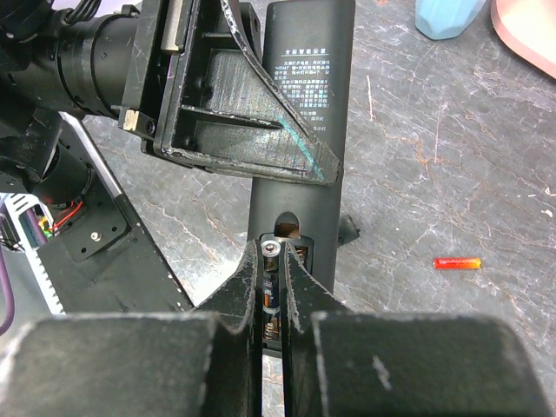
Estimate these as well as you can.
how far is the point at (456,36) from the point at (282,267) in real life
462 millimetres
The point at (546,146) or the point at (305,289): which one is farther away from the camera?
The point at (546,146)
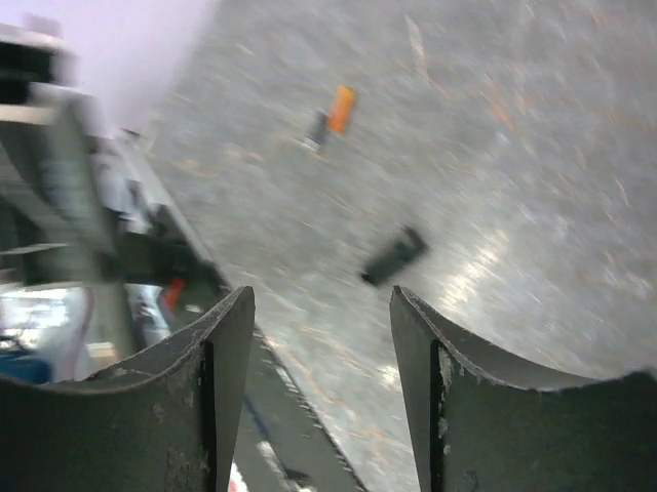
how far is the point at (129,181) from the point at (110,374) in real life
664 millimetres
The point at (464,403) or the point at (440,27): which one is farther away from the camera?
The point at (440,27)
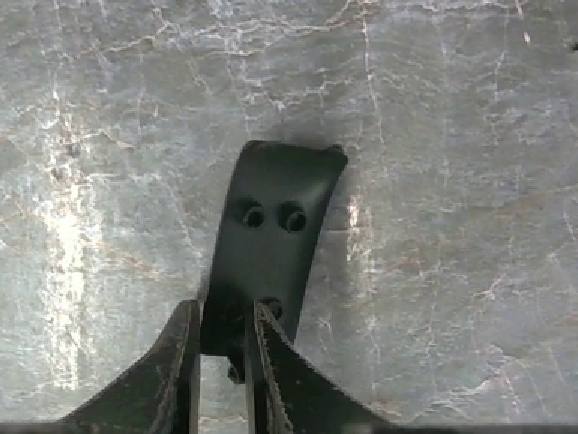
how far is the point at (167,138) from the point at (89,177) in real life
23 millimetres
